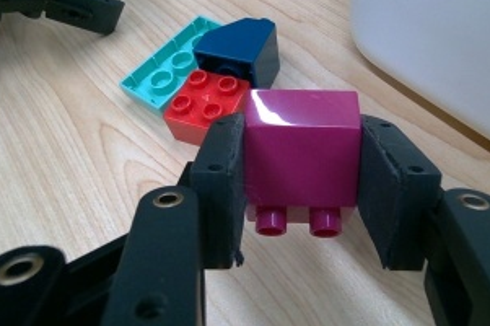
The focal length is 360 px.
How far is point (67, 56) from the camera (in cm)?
22.4
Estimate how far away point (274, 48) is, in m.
0.178
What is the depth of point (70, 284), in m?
0.061
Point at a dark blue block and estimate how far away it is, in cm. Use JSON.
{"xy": [236, 52], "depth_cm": 16.2}
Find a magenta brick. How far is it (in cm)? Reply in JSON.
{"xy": [301, 136], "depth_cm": 9.6}
